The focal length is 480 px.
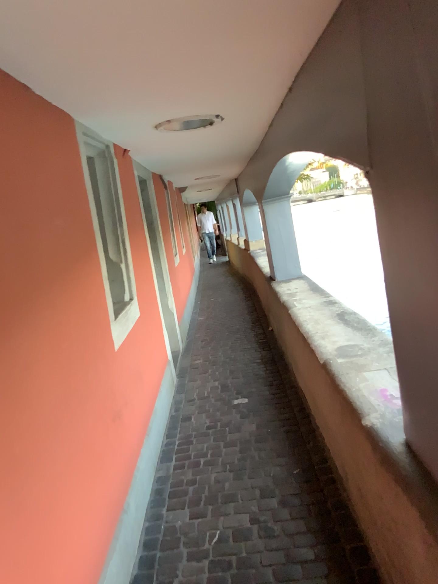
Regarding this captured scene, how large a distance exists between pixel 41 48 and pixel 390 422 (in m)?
1.62

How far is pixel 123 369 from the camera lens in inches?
104

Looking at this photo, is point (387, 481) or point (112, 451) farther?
point (112, 451)

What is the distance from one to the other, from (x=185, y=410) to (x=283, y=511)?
4.92ft

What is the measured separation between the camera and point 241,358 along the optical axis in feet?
15.4

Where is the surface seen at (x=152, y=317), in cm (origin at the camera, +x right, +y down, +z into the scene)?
(-50, 24, 372)

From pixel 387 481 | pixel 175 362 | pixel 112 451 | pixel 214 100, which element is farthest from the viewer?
pixel 175 362

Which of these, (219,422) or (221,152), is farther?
(221,152)

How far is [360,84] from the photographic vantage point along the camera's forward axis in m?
1.31

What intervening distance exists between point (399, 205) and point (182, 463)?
2.17 m

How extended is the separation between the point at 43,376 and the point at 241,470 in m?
1.53

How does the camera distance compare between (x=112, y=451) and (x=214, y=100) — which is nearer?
(x=112, y=451)

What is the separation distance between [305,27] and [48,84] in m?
0.90

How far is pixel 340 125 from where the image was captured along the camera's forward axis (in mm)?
1583

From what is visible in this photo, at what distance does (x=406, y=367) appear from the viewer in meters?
1.43

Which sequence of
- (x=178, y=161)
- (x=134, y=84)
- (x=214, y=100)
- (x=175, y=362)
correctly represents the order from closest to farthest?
(x=134, y=84), (x=214, y=100), (x=178, y=161), (x=175, y=362)

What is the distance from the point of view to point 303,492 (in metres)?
2.37

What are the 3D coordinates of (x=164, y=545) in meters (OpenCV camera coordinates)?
(-0.24, 1.16, 2.16)

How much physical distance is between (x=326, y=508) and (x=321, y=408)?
51 cm

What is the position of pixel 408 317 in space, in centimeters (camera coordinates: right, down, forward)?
(53, 9, 134)

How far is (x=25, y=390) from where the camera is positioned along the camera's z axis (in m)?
1.36

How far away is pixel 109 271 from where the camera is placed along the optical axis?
2.90 m

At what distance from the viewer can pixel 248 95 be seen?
7.51 feet
